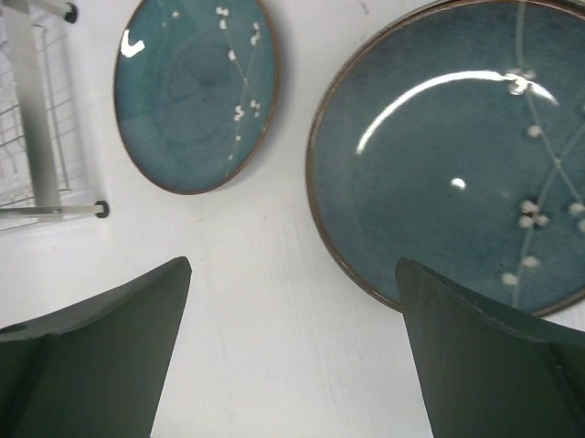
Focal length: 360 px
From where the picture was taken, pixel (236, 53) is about 335 millimeters away.
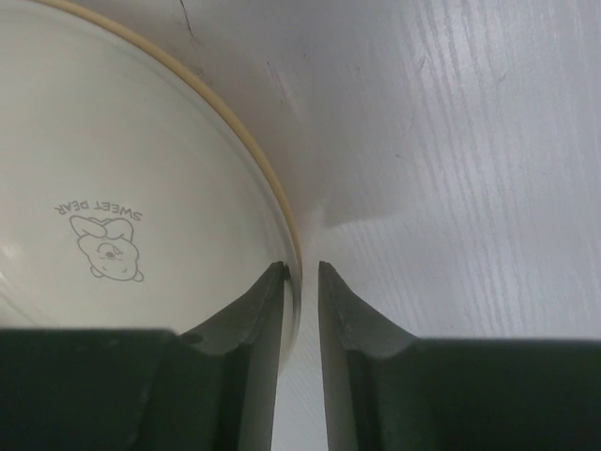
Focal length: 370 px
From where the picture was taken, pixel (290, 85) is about 141 millimeters away.
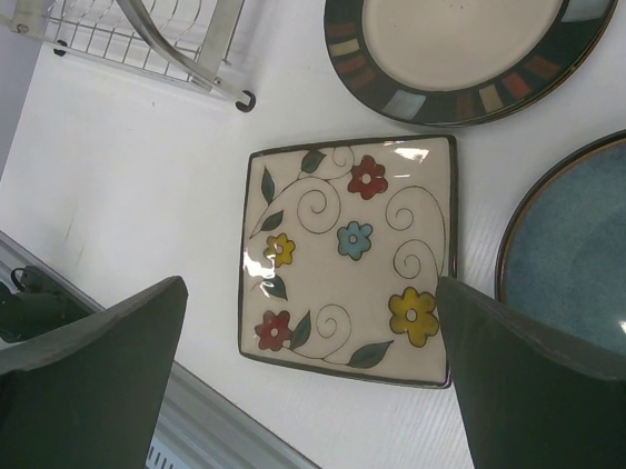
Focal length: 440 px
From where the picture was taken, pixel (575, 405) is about 71 millimeters away.
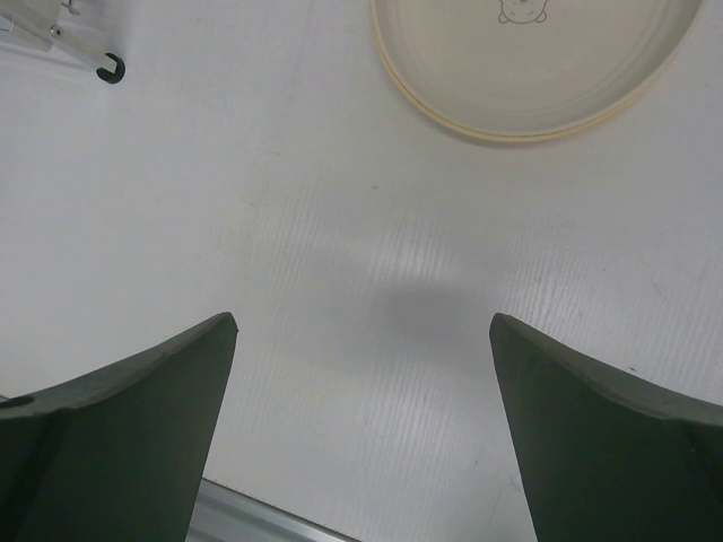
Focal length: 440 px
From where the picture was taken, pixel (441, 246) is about 316 millimeters away.
